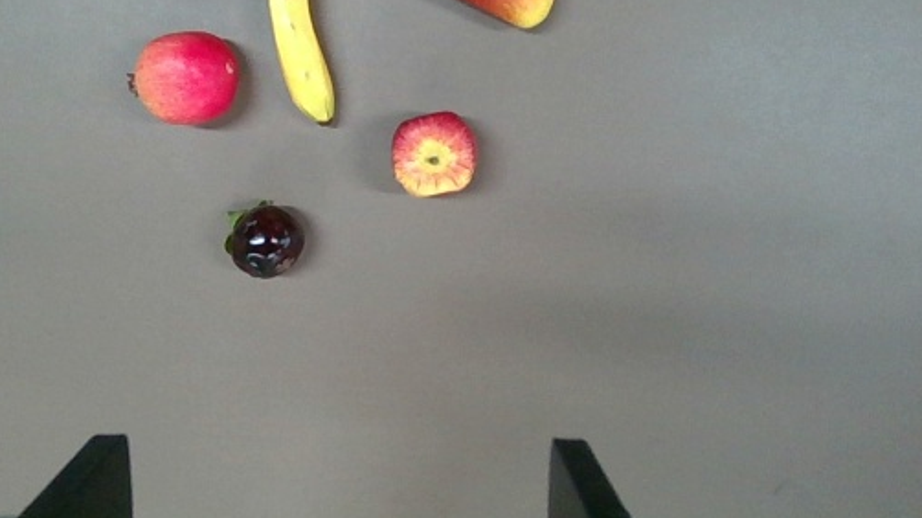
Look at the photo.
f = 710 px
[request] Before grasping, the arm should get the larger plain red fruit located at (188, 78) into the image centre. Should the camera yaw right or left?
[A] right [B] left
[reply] B
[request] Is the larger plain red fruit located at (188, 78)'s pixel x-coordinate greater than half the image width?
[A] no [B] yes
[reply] A
